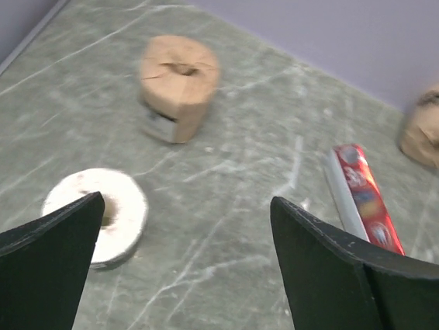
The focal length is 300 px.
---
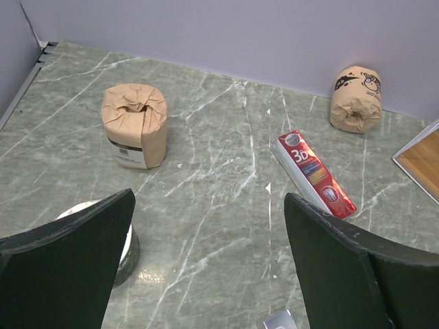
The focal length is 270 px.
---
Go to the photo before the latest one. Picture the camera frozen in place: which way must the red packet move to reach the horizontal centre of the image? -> left
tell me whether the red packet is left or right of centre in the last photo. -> right
